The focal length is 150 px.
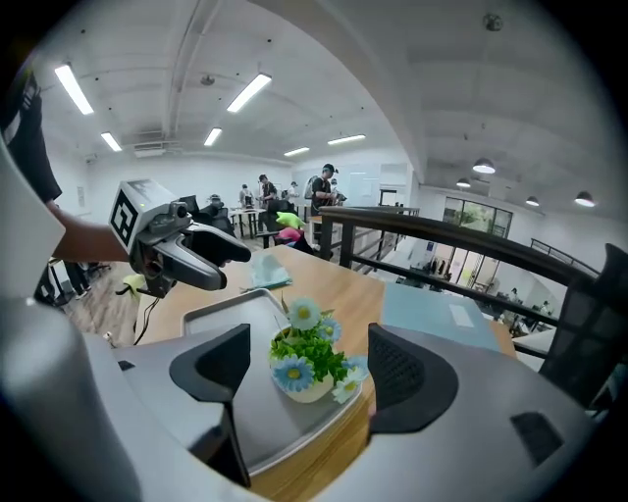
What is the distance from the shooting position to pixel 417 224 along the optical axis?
49.2cm

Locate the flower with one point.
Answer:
[303, 369]

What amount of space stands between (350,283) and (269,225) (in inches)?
53.58

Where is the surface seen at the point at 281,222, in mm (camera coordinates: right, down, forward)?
(-341, -348, 1657)

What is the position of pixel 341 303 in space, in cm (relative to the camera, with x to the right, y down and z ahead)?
(9.6, 15.8, 44.2)

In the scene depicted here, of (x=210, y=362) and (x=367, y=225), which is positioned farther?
(x=367, y=225)

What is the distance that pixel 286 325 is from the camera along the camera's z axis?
0.348 metres

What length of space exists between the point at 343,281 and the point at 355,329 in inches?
9.21

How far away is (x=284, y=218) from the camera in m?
1.658

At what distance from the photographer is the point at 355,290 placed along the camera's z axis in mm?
506

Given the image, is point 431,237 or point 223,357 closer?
point 223,357

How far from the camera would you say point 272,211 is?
1726 millimetres

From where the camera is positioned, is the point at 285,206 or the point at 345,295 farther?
the point at 285,206

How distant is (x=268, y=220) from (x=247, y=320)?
147.7 cm

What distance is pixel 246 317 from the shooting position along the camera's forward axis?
367mm

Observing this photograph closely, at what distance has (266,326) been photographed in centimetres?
34.1

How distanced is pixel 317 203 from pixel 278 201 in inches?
35.27

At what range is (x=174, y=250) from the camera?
123 mm
